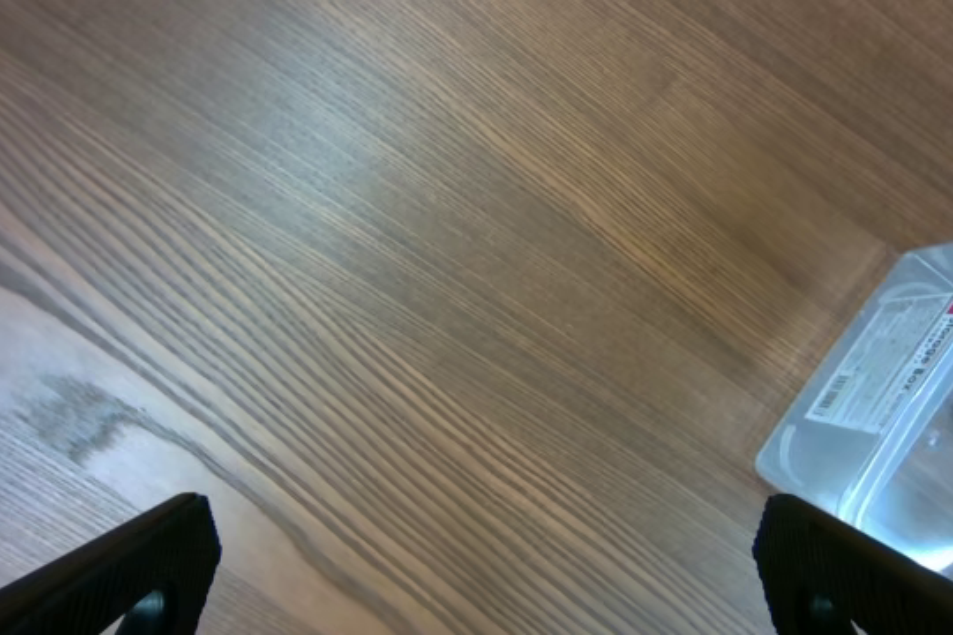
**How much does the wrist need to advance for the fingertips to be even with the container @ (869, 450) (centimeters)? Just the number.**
12.2

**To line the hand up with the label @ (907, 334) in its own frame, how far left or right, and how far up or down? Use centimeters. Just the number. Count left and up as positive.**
-20.1, -5.4

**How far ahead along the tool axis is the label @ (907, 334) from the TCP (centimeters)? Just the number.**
17.1

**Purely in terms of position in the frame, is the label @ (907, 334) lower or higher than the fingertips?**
higher

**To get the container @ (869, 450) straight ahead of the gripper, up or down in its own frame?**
down

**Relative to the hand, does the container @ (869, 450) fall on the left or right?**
right

